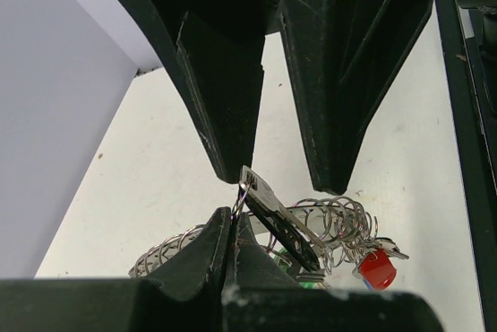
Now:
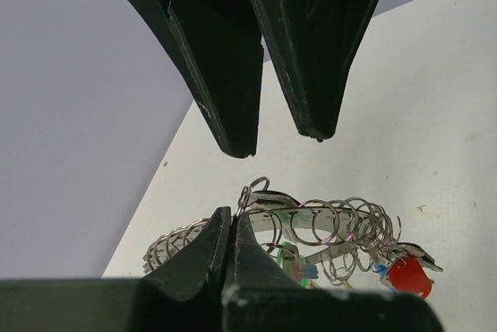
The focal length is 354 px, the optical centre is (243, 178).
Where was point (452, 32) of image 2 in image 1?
hidden
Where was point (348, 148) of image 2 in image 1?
[290, 138]
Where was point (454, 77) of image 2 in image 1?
hidden
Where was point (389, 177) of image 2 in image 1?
hidden
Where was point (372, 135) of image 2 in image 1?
hidden
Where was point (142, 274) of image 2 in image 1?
[82, 272]
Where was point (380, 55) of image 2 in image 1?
hidden
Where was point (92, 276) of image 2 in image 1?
[23, 279]
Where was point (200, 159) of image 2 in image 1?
[139, 150]
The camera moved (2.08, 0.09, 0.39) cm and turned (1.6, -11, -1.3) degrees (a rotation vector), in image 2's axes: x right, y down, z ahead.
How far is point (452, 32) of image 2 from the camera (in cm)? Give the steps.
Same point in image 1: hidden, so can't triangulate
Depth: about 49.8 cm
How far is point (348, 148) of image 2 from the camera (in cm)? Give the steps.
Same point in image 1: (290, 138)
Lens distortion: small
Corrected for the turn = (290, 138) rotated by (-1.6, 11, 1.3) degrees = (362, 148)
Disparity in x = 362 - 348 = 14 px
Pixels from centre = 362 - 243 = 119 px
Depth = (focal length * move right - pixels from centre * move ahead) / disparity = (354 * 2.08 - 119 * 0.39) / 14 = (736.32 - 46.41) / 14 = 689.91 / 14 = 49.3 cm
